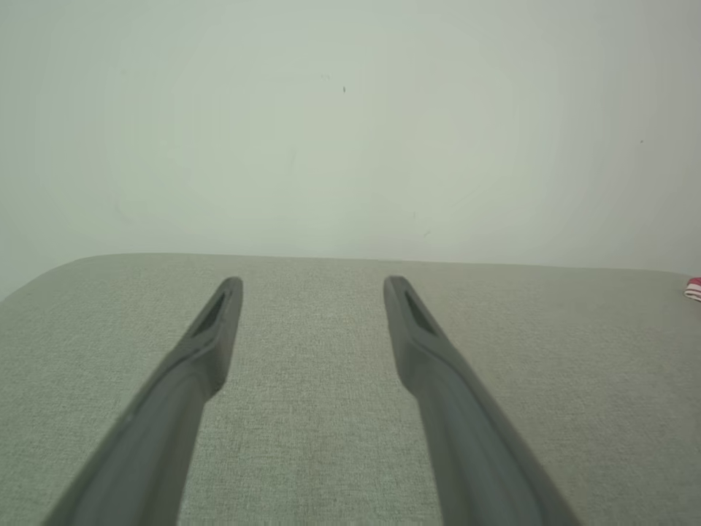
Which of the surface at (307, 456) and the surface at (236, 383) is at the greater distance from the camera?
A) the surface at (236, 383)
B) the surface at (307, 456)
A
how about the surface at (443, 313), is it farther than 0.2 m from the camera
A) Yes
B) No
A
Order the surface at (40, 284) and the surface at (307, 115) by distance to the camera: which is closest?
A) the surface at (40, 284)
B) the surface at (307, 115)
A
